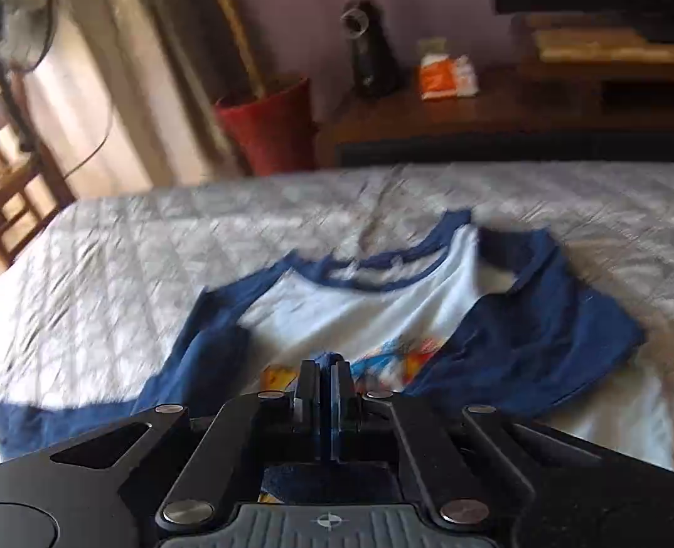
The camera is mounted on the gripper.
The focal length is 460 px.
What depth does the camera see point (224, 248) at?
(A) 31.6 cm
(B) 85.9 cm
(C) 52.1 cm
(C)
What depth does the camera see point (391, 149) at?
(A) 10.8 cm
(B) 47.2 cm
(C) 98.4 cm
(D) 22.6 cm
(C)
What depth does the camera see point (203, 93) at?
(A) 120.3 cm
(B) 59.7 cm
(A)
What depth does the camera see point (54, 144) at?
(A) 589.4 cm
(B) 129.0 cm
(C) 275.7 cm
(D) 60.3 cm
(B)
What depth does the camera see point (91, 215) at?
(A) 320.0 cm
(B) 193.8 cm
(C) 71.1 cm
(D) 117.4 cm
(C)
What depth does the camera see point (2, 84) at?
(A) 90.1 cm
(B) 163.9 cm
(A)
